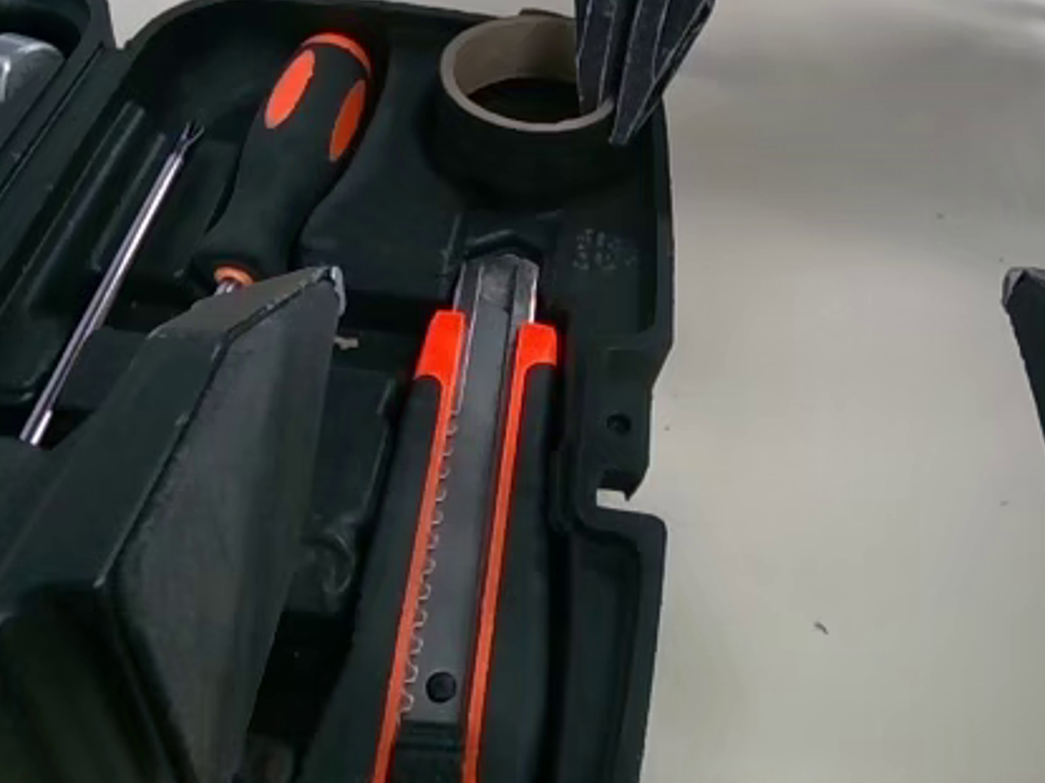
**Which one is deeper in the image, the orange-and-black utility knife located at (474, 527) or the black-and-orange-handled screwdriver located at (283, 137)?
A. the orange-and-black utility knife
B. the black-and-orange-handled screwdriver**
B

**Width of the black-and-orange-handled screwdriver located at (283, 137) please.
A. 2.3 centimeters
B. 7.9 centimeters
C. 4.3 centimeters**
A

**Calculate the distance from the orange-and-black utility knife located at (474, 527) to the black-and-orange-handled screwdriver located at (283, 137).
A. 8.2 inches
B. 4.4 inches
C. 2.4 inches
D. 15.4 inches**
B

